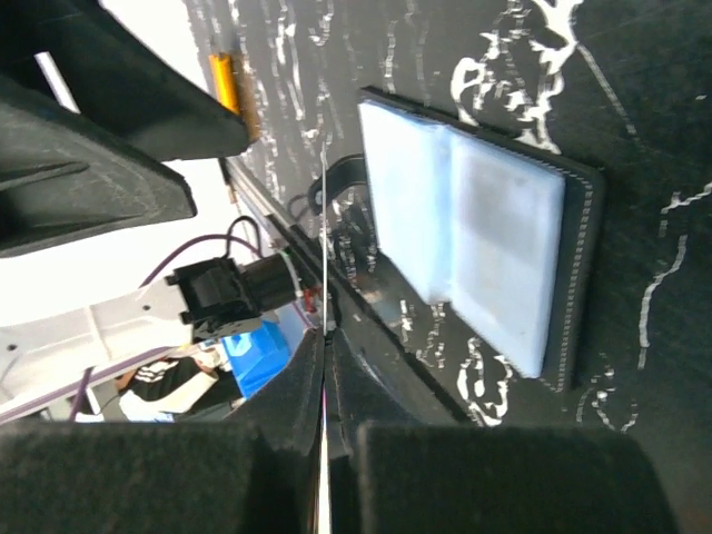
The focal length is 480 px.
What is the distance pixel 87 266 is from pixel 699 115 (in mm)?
827

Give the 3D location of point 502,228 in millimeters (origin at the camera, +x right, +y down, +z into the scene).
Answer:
(58, -15, 195)

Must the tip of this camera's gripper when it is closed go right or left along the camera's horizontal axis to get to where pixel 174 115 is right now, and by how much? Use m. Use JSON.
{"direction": "left", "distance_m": 0.063}

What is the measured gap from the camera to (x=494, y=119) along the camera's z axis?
187 mm

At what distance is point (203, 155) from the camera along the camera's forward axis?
198 millimetres

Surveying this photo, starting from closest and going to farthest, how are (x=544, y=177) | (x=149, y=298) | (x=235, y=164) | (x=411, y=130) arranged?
(x=544, y=177) → (x=411, y=130) → (x=149, y=298) → (x=235, y=164)

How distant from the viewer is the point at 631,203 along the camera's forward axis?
149mm

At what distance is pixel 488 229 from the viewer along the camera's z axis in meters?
0.20

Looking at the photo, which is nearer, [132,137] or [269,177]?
[132,137]

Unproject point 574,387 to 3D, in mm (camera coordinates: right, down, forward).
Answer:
(92, 51, 206)

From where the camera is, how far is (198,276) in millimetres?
512

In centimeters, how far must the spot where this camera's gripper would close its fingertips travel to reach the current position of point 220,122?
9.8

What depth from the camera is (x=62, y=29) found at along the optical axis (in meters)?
0.18

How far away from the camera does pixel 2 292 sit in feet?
2.35

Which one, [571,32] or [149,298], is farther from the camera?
[149,298]

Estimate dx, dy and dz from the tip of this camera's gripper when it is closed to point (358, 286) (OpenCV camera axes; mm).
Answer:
(11, -4, 263)

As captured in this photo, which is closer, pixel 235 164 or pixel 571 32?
pixel 571 32

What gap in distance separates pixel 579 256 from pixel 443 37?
0.331 ft

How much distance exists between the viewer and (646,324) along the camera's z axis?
16.1 centimetres

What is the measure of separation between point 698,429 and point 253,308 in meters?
0.43

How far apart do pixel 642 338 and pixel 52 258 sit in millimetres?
804

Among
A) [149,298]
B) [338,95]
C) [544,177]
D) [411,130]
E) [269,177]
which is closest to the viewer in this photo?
[544,177]

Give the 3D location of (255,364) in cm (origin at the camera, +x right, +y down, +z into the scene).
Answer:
(-19.6, 18.8, 92.3)

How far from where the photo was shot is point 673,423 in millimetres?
166

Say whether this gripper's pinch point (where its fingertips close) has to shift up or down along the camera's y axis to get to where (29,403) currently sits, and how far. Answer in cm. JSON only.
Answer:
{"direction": "down", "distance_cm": 10.9}

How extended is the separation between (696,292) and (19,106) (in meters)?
0.20
